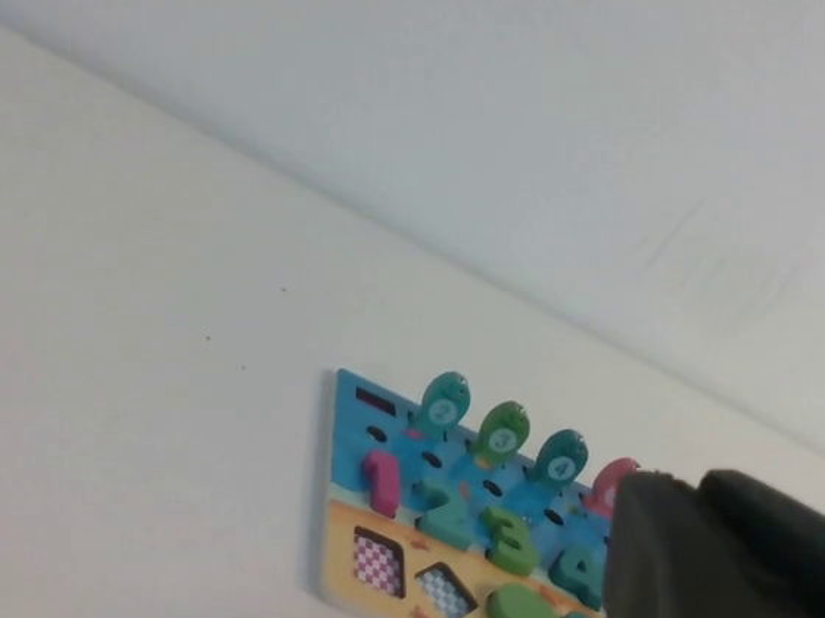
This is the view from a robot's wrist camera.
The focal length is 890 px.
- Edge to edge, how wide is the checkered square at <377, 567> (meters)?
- I'd say 0.022 meters.
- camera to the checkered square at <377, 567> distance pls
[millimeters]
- Looks like 365 millimeters.
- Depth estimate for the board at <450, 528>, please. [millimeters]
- Close to 397 millimeters.
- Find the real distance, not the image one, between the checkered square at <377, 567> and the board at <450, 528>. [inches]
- I get 1.8 inches.
